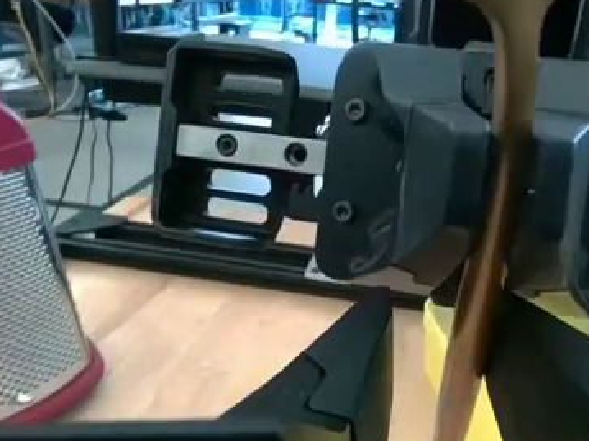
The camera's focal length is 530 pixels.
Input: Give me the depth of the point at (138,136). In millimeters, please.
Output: about 3728 millimeters
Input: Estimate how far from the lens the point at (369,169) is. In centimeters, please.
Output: about 13.2 centimeters
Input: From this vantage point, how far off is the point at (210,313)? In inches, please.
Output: about 21.4 inches
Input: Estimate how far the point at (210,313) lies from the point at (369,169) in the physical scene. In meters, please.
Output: about 0.436 meters
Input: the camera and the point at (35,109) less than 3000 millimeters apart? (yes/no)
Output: no
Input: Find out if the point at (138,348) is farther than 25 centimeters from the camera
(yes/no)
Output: yes
